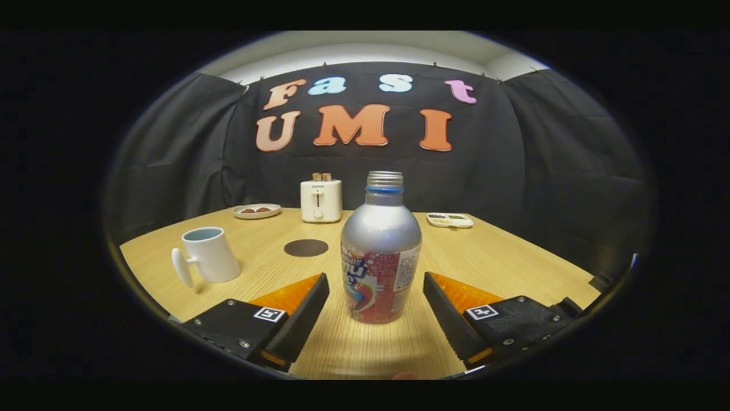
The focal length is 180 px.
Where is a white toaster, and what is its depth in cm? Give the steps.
Pixel: (321, 200)
Endpoints: (300, 201), (341, 201)
Span in the image = 341 − 300 = 41 px
Real span ≈ 15.0 cm
Distance = focal length × real span ÷ span in the image = 180 × 15.0 ÷ 41 = 65.9 cm
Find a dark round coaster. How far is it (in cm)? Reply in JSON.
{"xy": [305, 248], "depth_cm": 39.6}
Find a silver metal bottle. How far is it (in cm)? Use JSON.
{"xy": [380, 251], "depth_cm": 13.7}
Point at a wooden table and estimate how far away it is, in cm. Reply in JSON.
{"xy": [502, 262], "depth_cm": 31.0}
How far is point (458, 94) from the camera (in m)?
0.729
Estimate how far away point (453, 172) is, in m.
0.833
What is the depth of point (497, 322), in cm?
5.4
